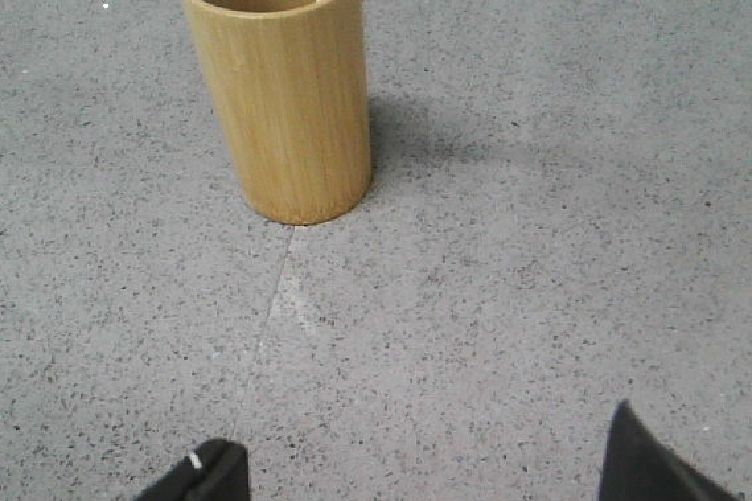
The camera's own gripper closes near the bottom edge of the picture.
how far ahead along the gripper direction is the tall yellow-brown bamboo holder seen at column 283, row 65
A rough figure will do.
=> 205 mm.
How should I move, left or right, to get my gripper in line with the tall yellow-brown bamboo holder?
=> Left.
